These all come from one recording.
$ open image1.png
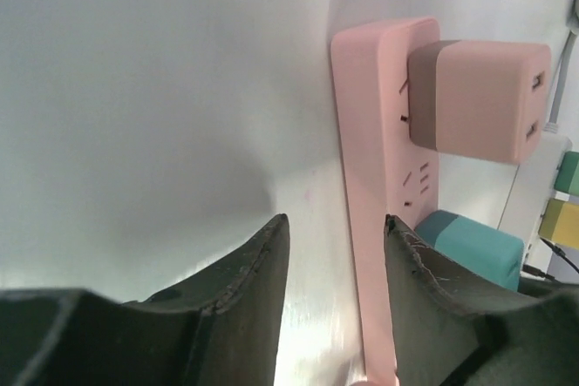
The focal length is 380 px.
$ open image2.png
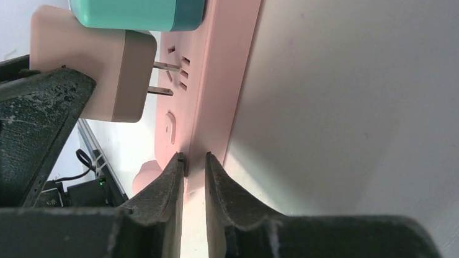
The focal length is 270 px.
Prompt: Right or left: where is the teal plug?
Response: Left.

